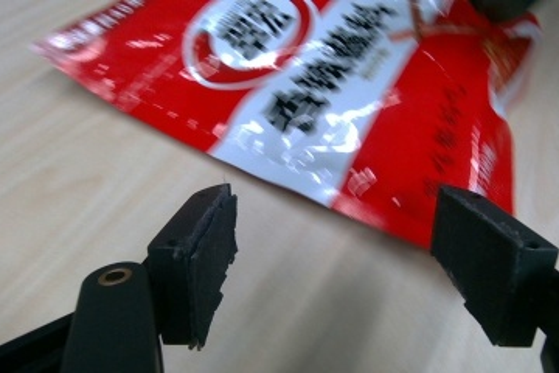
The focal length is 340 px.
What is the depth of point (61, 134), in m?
0.160
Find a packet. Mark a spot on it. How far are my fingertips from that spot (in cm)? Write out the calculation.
Where the fingertips would meet: pixel (333, 209), depth ≈ 11.4 cm
Packet: pixel (343, 97), depth ≈ 15.4 cm
Forward = object depth - fingertip depth = 15.4 - 11.4 = 4.0 cm
Right of the fingertips ≈ 0.8 cm
Down from the fingertips ≈ -4.8 cm
Distance = √(forward² + right² + down²) = √(4.0² + 0.8² + (-4.8)²) = 6.3 cm
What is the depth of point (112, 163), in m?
0.153
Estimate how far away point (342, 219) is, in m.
0.142
